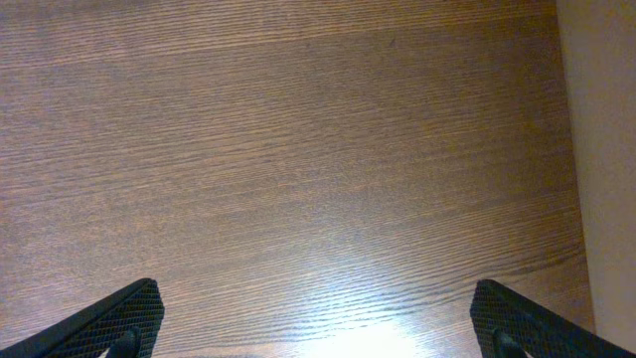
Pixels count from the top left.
Q1. Give the pixel coordinates of a pale wall strip.
A1. (601, 149)

Q2. Between point (59, 73) and point (503, 214), which is at greater depth? Use a full sentence.
A2. Of point (59, 73) and point (503, 214), the camera is farther from point (503, 214).

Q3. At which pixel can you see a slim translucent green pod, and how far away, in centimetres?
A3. There isn't a slim translucent green pod in this view.

